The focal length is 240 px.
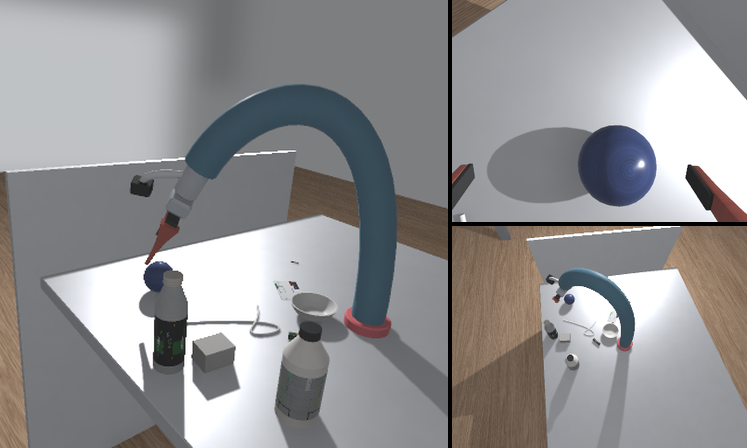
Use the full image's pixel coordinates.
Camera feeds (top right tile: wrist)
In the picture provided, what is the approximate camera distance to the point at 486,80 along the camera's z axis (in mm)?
217

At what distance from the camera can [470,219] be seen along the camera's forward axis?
0.677 feet

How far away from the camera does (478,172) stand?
21.0 cm

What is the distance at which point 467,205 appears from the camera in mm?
206

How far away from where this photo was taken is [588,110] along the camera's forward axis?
0.238 metres

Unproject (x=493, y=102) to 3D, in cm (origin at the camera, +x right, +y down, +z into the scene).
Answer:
(-9.9, -0.8, 21.8)

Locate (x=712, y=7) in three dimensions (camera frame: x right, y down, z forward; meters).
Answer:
(0.205, -0.189, 0.426)

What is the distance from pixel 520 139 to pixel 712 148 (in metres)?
0.206

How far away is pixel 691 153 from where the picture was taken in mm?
261

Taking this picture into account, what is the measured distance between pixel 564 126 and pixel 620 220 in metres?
0.107

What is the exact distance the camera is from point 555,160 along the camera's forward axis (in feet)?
0.744

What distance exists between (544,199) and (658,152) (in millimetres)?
124

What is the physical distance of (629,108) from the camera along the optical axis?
0.816 feet

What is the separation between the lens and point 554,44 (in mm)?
235

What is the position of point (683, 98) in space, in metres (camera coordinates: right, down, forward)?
(0.094, -0.014, 0.265)
